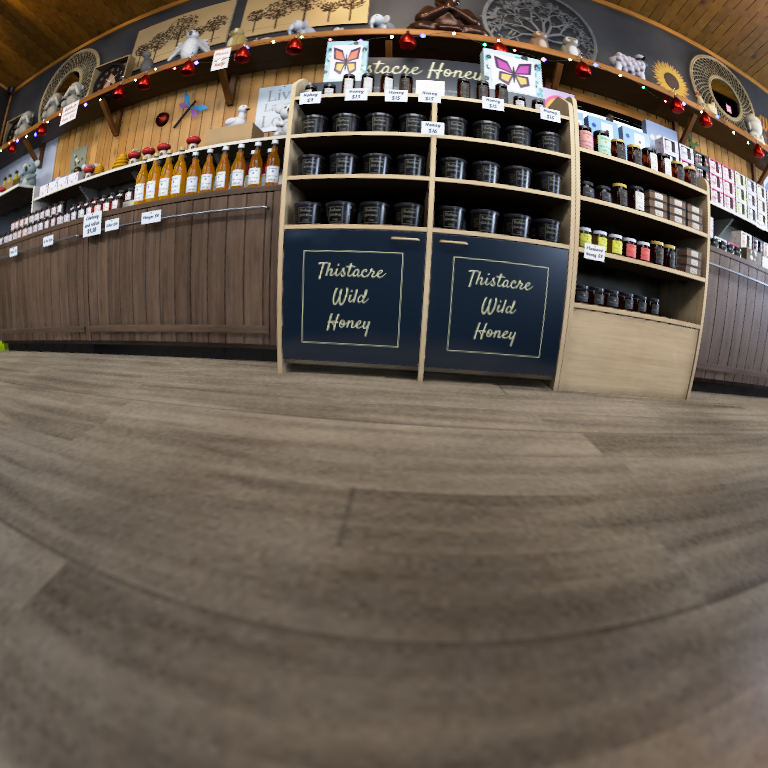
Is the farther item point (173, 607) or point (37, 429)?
point (37, 429)

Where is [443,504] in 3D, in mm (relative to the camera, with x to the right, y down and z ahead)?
(114, 230, 676)

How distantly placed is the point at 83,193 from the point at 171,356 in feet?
5.286

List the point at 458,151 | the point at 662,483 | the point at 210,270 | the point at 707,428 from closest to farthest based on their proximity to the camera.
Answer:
1. the point at 662,483
2. the point at 707,428
3. the point at 458,151
4. the point at 210,270

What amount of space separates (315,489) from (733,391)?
250.7cm

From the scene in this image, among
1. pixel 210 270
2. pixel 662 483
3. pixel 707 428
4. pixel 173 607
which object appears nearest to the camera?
pixel 173 607

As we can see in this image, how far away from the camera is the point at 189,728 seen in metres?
0.218

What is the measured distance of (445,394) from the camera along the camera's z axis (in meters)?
1.358

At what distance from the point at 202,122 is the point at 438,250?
1.895 m

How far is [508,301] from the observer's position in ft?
4.554

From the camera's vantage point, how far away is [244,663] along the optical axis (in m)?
0.318

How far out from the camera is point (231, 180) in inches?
61.07

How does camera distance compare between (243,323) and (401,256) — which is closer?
(401,256)

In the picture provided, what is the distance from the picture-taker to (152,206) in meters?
1.463

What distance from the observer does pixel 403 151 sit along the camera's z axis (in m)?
1.413

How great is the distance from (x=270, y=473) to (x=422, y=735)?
596 mm

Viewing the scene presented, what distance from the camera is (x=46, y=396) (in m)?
1.044

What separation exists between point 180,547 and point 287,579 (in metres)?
0.191

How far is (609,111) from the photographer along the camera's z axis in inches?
64.00

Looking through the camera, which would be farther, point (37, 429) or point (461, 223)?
point (461, 223)

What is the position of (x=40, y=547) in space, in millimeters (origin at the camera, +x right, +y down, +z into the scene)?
(-584, 278, 390)

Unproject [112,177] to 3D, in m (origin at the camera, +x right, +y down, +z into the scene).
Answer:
(-1.839, -1.399, 1.752)

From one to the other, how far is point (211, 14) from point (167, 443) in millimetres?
3011
